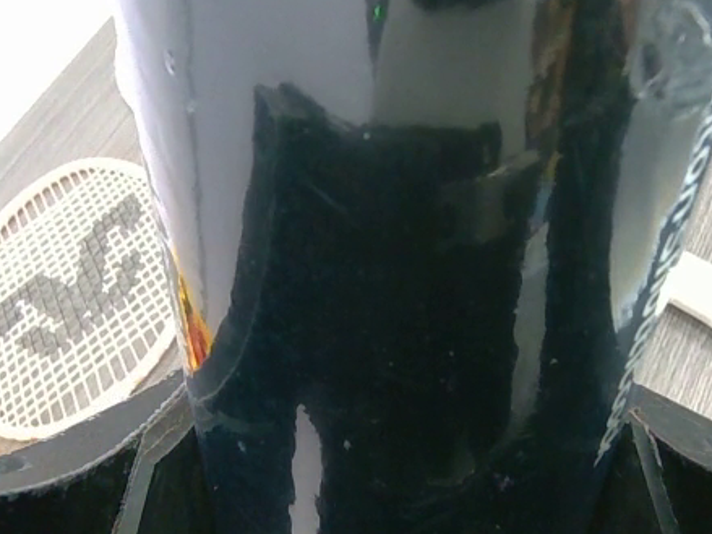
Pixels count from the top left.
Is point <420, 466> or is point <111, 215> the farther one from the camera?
Point <111, 215> is the farther one.

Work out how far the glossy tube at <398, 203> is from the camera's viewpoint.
Roughly 5.7 centimetres from the viewpoint.

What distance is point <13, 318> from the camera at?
It's 48.9 centimetres away.

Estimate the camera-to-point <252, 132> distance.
5.8 centimetres, roughly.

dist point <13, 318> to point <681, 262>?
45.5 centimetres or so.

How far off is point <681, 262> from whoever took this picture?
The depth is 30.5 centimetres.

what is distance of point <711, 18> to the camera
Depth: 5.2 centimetres.

